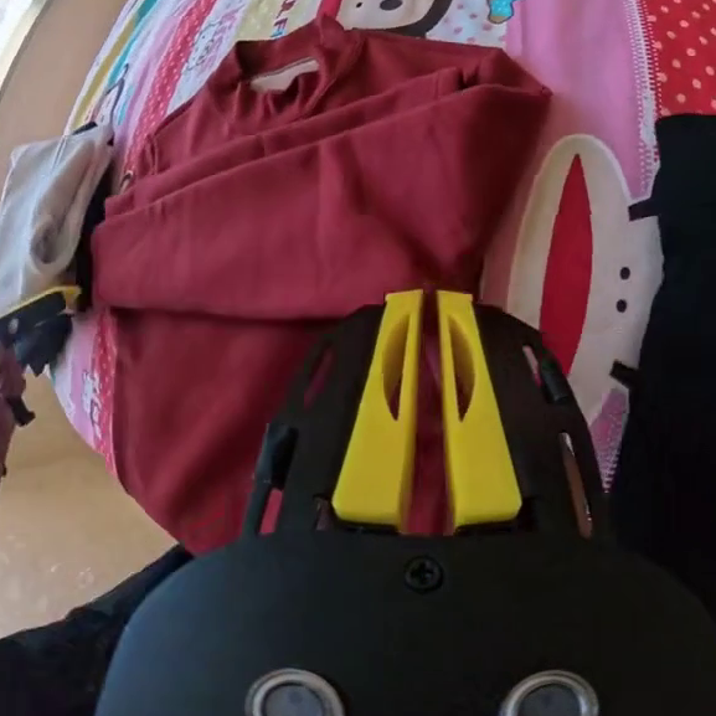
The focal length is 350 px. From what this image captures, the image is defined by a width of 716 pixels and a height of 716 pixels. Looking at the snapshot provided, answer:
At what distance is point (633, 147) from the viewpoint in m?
0.160

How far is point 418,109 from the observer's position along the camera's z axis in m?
0.196

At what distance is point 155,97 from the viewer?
43.1 cm

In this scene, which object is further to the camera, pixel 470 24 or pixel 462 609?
pixel 470 24

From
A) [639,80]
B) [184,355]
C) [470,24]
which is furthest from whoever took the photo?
[184,355]

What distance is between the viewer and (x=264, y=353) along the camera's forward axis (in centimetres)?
30.9

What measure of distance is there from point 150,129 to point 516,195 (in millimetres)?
554

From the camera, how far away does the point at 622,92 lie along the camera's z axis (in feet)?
0.505

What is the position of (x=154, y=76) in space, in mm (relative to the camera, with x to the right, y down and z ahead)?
(-396, -473, 443)

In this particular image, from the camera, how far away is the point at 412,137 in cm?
20.3

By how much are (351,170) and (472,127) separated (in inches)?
3.58

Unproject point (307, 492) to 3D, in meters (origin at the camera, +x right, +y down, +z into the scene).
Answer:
(-0.011, 0.027, 0.069)

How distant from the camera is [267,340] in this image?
1.006 ft

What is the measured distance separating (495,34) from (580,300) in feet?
0.806

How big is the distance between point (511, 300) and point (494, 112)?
0.431 feet

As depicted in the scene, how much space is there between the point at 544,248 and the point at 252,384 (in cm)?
26.5

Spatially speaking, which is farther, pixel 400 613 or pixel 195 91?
pixel 195 91

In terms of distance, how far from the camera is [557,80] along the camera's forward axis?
180 mm

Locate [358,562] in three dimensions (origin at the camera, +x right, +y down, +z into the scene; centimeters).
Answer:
(-0.1, 3.3, 5.2)

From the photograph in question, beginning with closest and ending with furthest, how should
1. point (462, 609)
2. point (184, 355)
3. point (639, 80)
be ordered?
point (462, 609) < point (639, 80) < point (184, 355)

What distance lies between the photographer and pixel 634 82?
146 mm

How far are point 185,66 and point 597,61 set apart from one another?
0.568 m

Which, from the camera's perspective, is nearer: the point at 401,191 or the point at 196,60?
the point at 401,191
